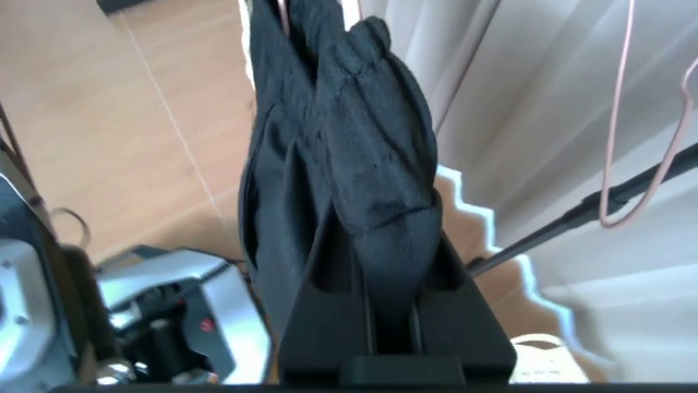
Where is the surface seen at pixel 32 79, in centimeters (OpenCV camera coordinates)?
(-131.5, -49.2, 144.3)

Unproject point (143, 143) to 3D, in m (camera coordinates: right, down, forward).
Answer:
(-0.798, -0.210, 1.363)

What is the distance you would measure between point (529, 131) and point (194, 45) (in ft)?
4.556

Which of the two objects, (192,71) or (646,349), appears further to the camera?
(192,71)

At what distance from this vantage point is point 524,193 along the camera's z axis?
3.448 feet

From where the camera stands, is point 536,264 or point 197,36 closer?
point 536,264

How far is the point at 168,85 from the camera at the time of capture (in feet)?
4.759

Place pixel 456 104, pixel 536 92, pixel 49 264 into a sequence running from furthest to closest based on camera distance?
pixel 456 104, pixel 536 92, pixel 49 264

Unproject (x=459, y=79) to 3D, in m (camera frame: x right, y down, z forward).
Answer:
(0.327, -0.345, 1.025)

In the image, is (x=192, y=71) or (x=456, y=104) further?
(x=192, y=71)

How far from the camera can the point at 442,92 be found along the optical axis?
1.121m

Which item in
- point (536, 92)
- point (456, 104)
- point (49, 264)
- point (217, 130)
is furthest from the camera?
point (217, 130)

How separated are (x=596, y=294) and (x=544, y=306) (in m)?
0.256

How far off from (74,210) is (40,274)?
3.727 feet

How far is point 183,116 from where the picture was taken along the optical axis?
1.405m

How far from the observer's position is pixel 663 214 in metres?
0.706

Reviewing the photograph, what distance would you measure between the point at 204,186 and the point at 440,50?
36.98 inches

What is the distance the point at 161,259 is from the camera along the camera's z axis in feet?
3.199

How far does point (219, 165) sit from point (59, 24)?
105.2cm

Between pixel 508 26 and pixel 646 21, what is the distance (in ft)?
0.905

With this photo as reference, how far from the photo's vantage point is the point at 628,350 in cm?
97.0

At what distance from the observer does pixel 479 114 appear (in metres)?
1.045

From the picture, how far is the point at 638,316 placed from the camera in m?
0.886
